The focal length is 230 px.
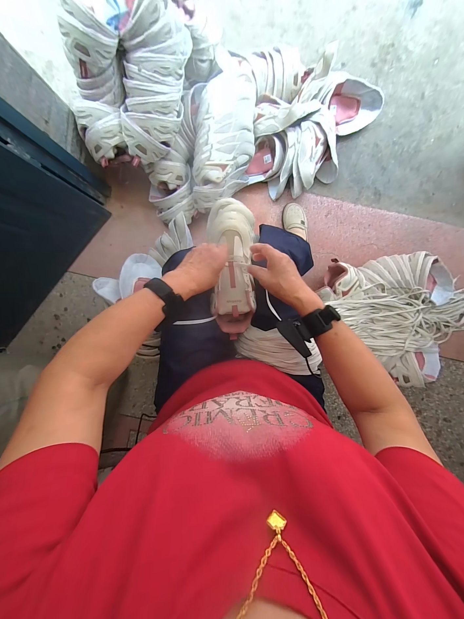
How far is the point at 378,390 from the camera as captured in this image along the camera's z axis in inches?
11.76

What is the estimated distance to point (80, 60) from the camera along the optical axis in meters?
0.62

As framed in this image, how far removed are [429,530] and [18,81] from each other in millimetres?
1061

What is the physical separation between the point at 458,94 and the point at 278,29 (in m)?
0.84

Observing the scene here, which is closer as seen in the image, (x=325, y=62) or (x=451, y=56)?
(x=325, y=62)

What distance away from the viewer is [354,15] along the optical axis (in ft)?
3.38

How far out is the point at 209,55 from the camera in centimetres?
83.1

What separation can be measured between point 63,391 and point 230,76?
42.50 inches

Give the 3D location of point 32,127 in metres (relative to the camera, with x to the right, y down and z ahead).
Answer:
(-0.510, -0.465, 0.594)

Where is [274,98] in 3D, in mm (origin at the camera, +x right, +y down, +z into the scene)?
(154, -772, 851)

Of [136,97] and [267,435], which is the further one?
[136,97]

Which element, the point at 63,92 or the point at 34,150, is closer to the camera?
the point at 34,150

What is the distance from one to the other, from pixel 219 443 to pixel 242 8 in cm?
163.7

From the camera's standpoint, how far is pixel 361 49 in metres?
1.02

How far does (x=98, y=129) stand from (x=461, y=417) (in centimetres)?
176.2

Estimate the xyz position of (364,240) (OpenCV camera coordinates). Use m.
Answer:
(0.528, -0.275, 0.924)

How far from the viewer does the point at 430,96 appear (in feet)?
3.30

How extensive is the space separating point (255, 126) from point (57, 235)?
78.1 cm

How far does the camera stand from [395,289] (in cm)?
79.6

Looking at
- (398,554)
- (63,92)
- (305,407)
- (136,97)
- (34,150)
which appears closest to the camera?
(398,554)

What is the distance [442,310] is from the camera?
0.92 metres

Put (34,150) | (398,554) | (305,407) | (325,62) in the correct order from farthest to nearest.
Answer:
(325,62)
(34,150)
(305,407)
(398,554)

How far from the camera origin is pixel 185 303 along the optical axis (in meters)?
0.43
